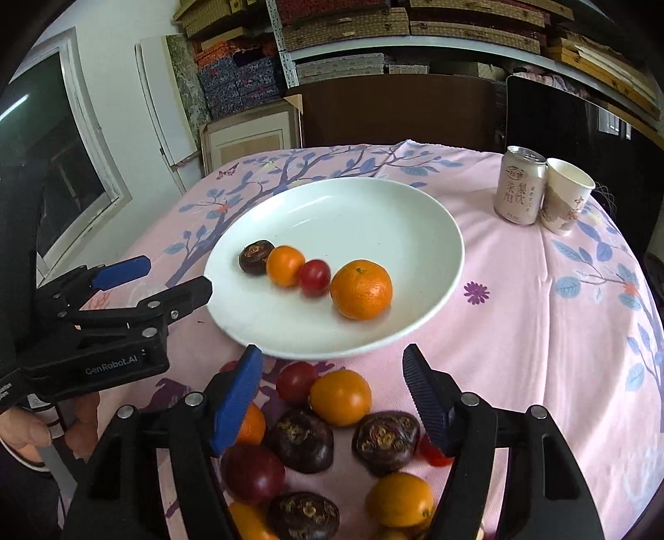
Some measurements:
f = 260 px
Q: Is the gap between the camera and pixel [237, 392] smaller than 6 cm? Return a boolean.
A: false
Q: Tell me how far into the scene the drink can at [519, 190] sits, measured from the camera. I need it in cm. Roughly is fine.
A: about 23 cm
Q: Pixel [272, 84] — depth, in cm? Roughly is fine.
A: about 96 cm
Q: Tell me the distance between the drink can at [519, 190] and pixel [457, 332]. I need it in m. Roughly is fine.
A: about 0.19 m
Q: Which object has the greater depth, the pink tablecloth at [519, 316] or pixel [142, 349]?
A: the pink tablecloth at [519, 316]
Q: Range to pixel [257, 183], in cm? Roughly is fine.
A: about 44 cm
